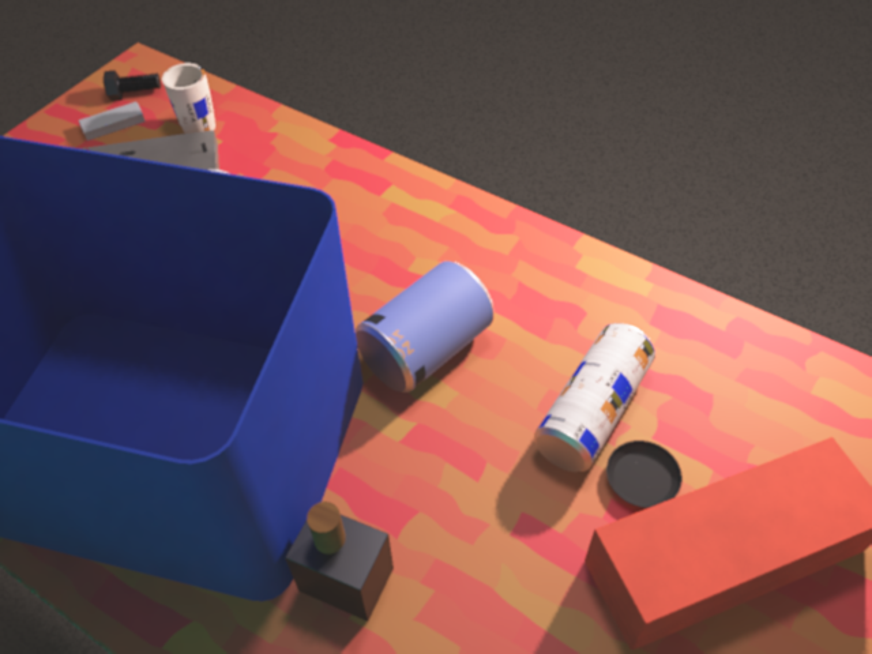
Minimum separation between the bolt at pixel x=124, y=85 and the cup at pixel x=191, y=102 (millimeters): 62
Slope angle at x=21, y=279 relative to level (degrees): 90
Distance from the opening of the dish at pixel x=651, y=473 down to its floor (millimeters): 8
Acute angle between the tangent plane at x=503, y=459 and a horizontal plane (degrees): 0
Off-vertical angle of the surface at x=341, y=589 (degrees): 1
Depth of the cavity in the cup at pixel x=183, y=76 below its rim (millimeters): 69
